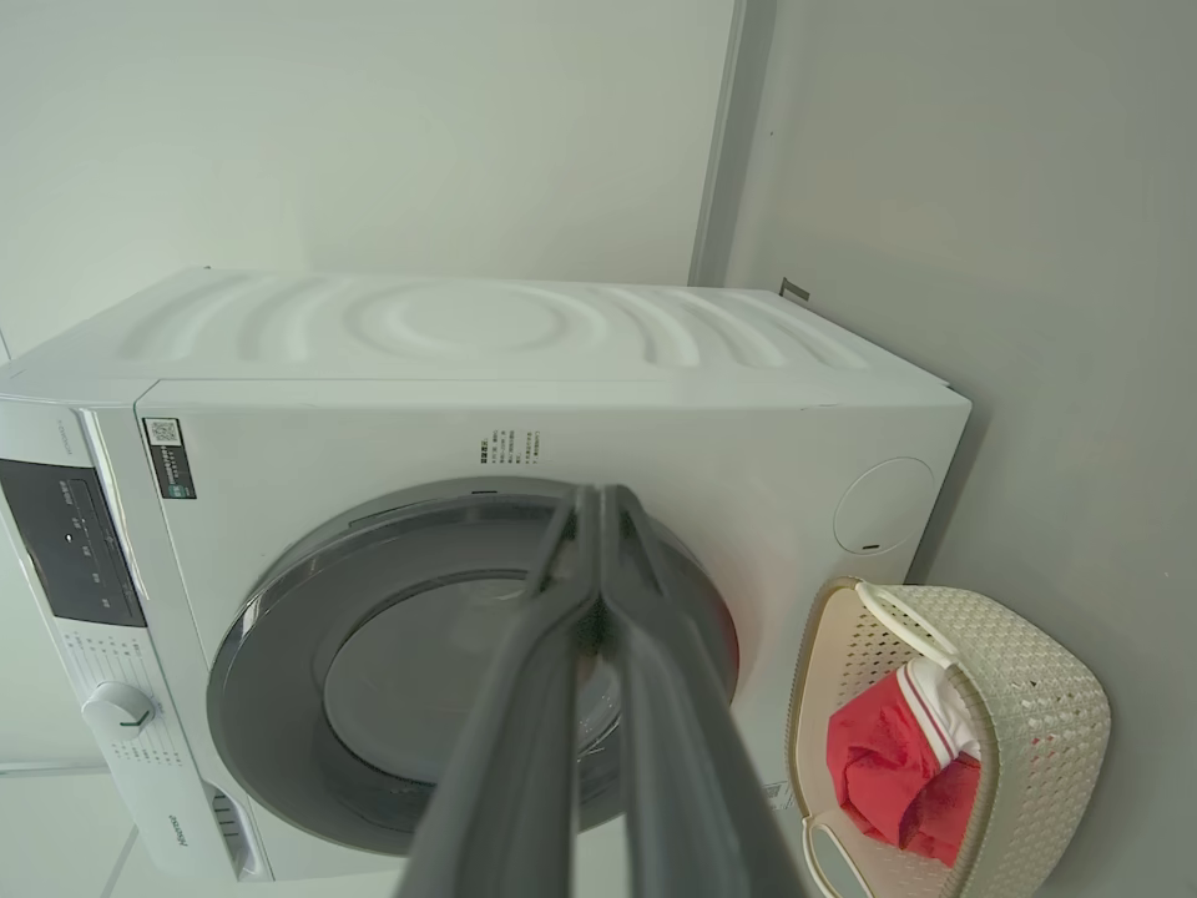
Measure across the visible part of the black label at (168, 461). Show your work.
Physical size ≈ 6.0 cm
Edge pixels: (159, 418), (177, 497)
Apparent size = √((177 − 159)² + (497 − 418)²) = 81 px
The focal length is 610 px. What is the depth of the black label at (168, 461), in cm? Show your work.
Distance from the camera = focal length × physical size / apparent size = 610 × 6.0 / 81 = 45.2 cm
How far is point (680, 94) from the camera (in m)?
0.870
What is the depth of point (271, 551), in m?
0.478
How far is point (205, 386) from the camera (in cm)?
43.2
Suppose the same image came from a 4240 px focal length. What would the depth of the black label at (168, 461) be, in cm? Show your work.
Distance from the camera = focal length × physical size / apparent size = 4240 × 6.0 / 81 = 314.1 cm
